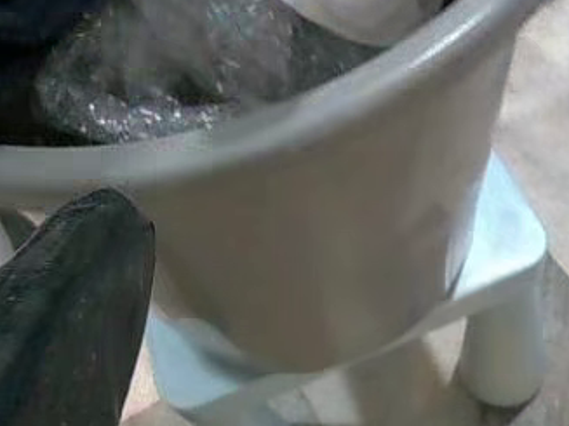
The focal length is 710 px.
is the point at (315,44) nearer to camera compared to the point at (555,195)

yes

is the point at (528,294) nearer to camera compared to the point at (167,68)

no

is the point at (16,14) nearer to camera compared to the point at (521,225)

yes

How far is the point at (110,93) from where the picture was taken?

23.0 cm

